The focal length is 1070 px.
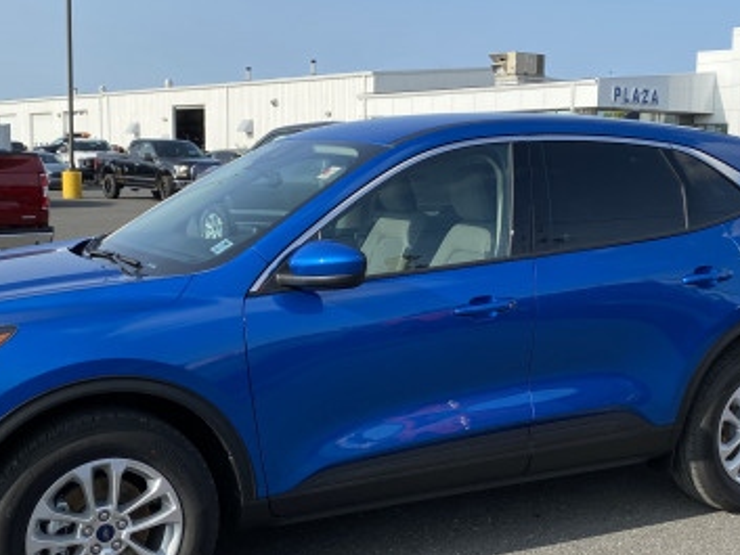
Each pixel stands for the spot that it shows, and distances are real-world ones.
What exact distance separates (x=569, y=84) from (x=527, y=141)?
128 feet

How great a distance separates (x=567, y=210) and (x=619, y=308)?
44 cm

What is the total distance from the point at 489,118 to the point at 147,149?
25808 millimetres

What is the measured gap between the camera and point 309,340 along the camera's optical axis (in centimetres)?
355

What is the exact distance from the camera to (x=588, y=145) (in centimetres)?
439

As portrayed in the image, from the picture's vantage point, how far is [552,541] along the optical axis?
4.28m

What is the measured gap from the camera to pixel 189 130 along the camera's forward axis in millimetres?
57291

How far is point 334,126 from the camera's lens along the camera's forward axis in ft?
15.4

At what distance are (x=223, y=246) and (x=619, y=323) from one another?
1.57 metres

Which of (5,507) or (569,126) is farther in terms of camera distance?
(569,126)

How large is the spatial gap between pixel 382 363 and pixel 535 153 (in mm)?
1155

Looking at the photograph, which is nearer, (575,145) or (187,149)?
(575,145)

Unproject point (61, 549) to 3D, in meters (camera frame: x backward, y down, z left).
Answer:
(-3.32, 0.85, 0.97)

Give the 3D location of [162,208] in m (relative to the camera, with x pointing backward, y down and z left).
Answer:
(-4.74, -0.31, 0.93)

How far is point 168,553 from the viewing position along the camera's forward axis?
11.3 feet

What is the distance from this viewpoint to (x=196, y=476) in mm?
3435

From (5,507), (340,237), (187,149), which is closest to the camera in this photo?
(5,507)

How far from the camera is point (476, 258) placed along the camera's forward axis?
3.99 meters

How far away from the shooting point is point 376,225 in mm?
3857

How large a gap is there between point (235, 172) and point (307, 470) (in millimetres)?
1543

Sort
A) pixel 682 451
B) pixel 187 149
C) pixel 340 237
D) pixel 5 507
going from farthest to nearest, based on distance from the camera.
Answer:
1. pixel 187 149
2. pixel 682 451
3. pixel 340 237
4. pixel 5 507

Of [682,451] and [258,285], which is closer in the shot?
[258,285]

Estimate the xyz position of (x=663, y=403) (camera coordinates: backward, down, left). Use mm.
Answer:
(-4319, 508, -1185)
